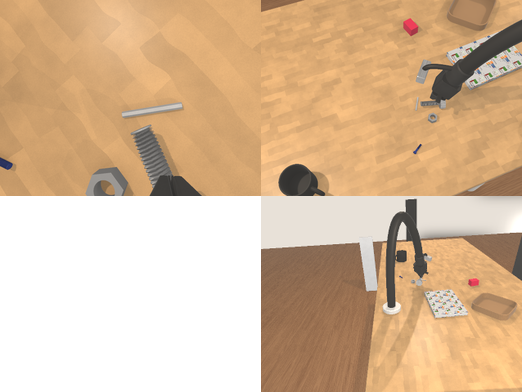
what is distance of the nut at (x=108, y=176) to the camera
13.2 cm.

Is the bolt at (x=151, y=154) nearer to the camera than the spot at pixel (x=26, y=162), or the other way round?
The bolt at (x=151, y=154).

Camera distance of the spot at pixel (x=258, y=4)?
12.8 cm.

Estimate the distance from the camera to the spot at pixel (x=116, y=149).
14.6 cm.

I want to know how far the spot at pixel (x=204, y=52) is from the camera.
13.5 cm.

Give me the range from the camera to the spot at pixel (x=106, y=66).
15.2 cm.

